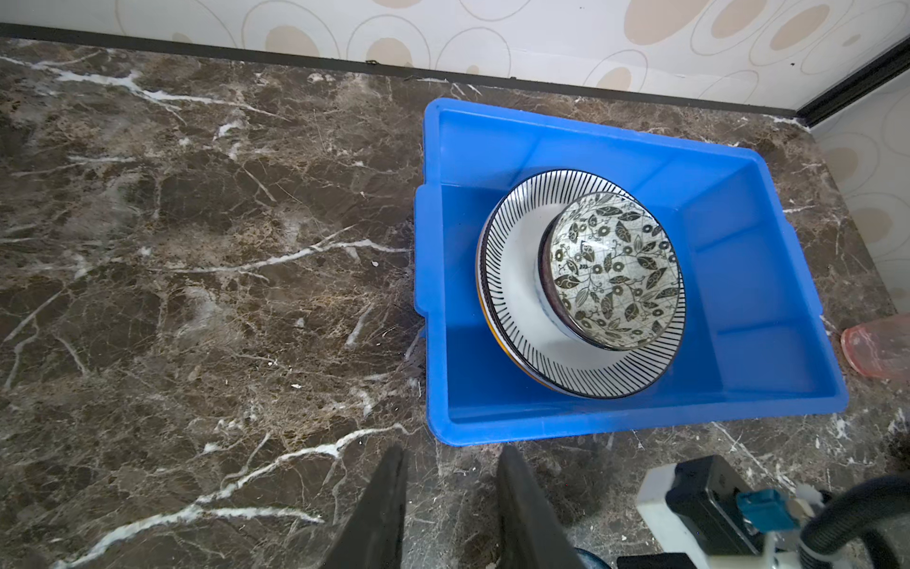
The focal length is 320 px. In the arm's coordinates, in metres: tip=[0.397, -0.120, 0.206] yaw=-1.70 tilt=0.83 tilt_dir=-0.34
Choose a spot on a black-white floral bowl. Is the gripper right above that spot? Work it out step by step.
Black-white floral bowl: at (610, 266)
Spot straight below the gripper: (397, 428)
Gap right in the picture ≈ 0.182 m
Gap up in the picture ≈ 0.128 m
Picture right, in the arm's axes = (cos(yaw), sin(yaw)) = (cos(-1.70), sin(-1.70)) = (-0.129, -0.992)
Picture up, in the arm's axes = (-sin(yaw), cos(yaw)) = (0.992, -0.129)
Move = gap right × picture right + gap up × picture up = 0.182 × (-0.129, -0.992) + 0.128 × (0.992, -0.129) = (0.103, -0.197) m
New position = tip + move = (0.397, -0.120) + (0.103, -0.197) = (0.500, -0.317) m
Length of the move = √(0.103² + (-0.197)²) = 0.222 m
Lined up (within 0.02 m)? 0.222 ≥ 0.02, so no
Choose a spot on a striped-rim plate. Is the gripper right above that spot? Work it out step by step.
Striped-rim plate: at (517, 275)
Spot straight below the gripper: (397, 428)
Gap right in the picture ≈ 0.102 m
Gap up in the picture ≈ 0.123 m
Picture right, in the arm's axes = (cos(yaw), sin(yaw)) = (cos(-1.70), sin(-1.70)) = (-0.129, -0.992)
Picture up, in the arm's axes = (-sin(yaw), cos(yaw)) = (0.992, -0.129)
Move = gap right × picture right + gap up × picture up = 0.102 × (-0.129, -0.992) + 0.123 × (0.992, -0.129) = (0.109, -0.117) m
New position = tip + move = (0.397, -0.120) + (0.109, -0.117) = (0.506, -0.237) m
Length of the move = √(0.109² + (-0.117)²) = 0.160 m
Lined up (within 0.02 m)? 0.160 ≥ 0.02, so no
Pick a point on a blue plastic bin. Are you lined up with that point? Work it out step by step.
Blue plastic bin: at (640, 142)
Spot straight below the gripper: (397, 428)
Gap right in the picture ≈ 0.206 m
Gap up in the picture ≈ 0.231 m
Picture right, in the arm's axes = (cos(yaw), sin(yaw)) = (cos(-1.70), sin(-1.70)) = (-0.129, -0.992)
Picture up, in the arm's axes = (-sin(yaw), cos(yaw)) = (0.992, -0.129)
Move = gap right × picture right + gap up × picture up = 0.206 × (-0.129, -0.992) + 0.231 × (0.992, -0.129) = (0.203, -0.234) m
New position = tip + move = (0.397, -0.120) + (0.203, -0.234) = (0.600, -0.354) m
Length of the move = √(0.203² + (-0.234)²) = 0.310 m
Lined up (within 0.02 m)? 0.310 ≥ 0.02, so no
